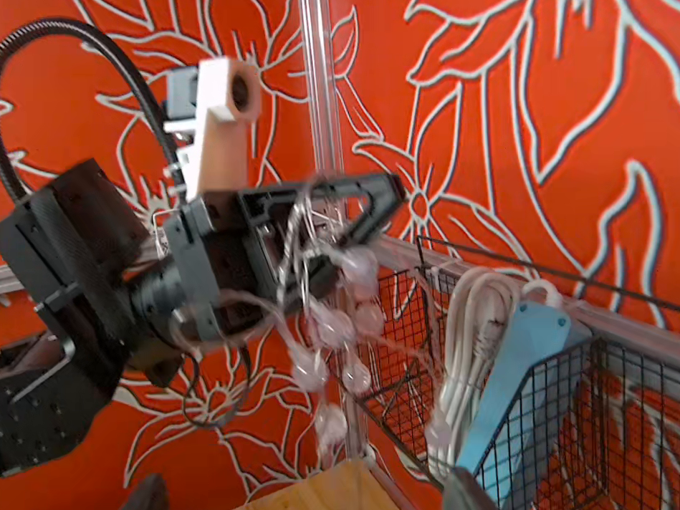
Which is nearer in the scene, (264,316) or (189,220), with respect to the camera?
(189,220)

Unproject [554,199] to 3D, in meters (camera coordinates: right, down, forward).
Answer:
(0.188, -0.048, 0.438)

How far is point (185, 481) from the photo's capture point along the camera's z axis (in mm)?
814

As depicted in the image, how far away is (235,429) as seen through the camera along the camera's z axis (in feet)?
2.754

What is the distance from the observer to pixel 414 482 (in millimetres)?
791

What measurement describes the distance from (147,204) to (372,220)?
52.6cm

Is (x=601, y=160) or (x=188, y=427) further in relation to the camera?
(x=188, y=427)

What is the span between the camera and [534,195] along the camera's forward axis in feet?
1.501

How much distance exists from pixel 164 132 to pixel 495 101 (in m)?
0.329

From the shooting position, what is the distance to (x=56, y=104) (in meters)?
0.612

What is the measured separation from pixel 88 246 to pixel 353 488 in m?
0.685

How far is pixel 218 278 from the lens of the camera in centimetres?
25.1

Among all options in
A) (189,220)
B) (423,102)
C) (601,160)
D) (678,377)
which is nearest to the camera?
(189,220)

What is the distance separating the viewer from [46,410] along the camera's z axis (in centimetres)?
28.4

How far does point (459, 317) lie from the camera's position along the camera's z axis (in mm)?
439

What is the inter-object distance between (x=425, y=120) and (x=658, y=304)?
11.82 inches

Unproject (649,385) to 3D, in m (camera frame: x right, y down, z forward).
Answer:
(0.219, 0.085, 0.365)
